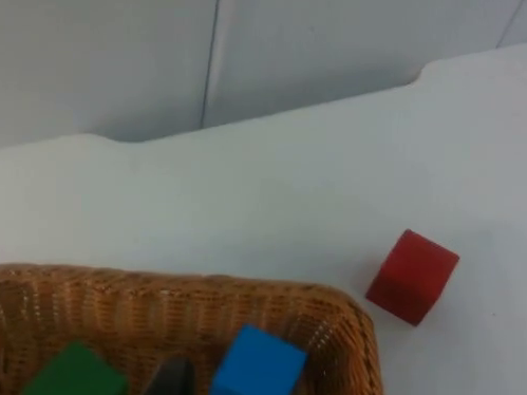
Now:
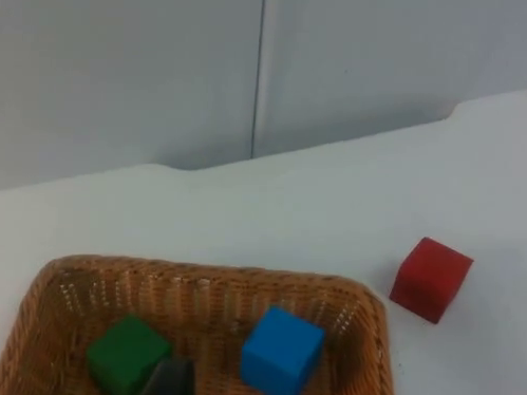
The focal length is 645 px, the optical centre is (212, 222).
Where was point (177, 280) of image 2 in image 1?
[129, 292]
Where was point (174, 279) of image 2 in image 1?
[126, 291]
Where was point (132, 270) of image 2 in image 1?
[73, 282]
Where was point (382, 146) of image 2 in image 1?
[347, 114]
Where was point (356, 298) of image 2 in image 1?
[339, 310]
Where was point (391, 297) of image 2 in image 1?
[368, 295]
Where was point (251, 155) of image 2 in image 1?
[202, 123]
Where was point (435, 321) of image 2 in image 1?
[416, 323]
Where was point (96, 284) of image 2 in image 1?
[28, 298]
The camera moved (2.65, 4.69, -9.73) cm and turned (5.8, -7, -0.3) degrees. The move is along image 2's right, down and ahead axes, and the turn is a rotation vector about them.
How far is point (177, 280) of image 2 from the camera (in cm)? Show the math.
In image 1: (129, 292)
Lens distortion: small
With the camera's turn undone = (129, 292) rotated by (-5.8, 7, 0.3) degrees = (207, 358)
Disparity in y = 358 - 280 = 78 px
Pixels from centre = 358 - 222 = 136 px
Depth = (focal length · move down - pixels from centre · move ahead) / disparity = (645 · 4.69 - 136 · (-9.73)) / 78 = (3025.05 - (-1323.28)) / 78 = 4348.33 / 78 = 55.7 cm
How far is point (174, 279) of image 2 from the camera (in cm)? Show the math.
In image 1: (126, 291)
Lens distortion: small
With the camera's turn undone = (126, 291) rotated by (-5.8, 7, 0.3) degrees = (204, 357)
Disparity in y = 357 - 279 = 78 px
Pixels from centre = 357 - 222 = 135 px
Depth = (focal length · move down - pixels from centre · move ahead) / disparity = (645 · 4.69 - 135 · (-9.73)) / 78 = (3025.05 - (-1313.55)) / 78 = 4338.6 / 78 = 55.6 cm
